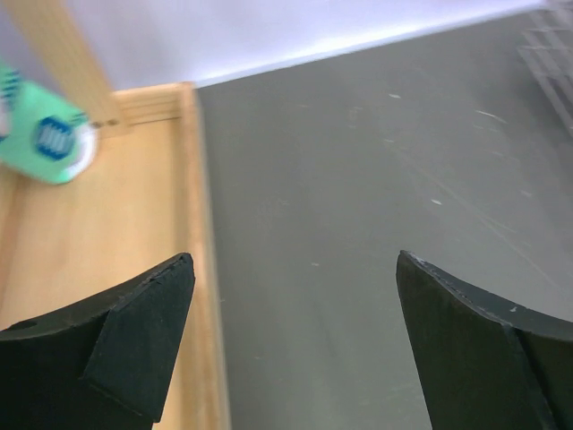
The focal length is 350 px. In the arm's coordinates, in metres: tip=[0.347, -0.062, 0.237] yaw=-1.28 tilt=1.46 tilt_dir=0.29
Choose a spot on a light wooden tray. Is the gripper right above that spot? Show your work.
Light wooden tray: pixel (76, 237)
Going straight down, the gripper lands at: (300, 363)
Error right in the image ≈ -0.255 m
Error up in the image ≈ 0.131 m
Image right, in the arm's axes = (cos(yaw), sin(yaw)) = (cos(-1.28), sin(-1.28)) = (0.287, -0.958)
Image up, in the arm's axes = (-sin(yaw), cos(yaw)) = (0.958, 0.287)
Move = error right × image right + error up × image up = -0.255 × (0.287, -0.958) + 0.131 × (0.958, 0.287) = (0.052, 0.282) m
New position = tip + move = (0.347, -0.062) + (0.052, 0.282) = (0.399, 0.220) m
Distance to move = √(0.052² + 0.282²) = 0.287 m
Lined up (within 0.02 m)? 0.287 ≥ 0.02, so no
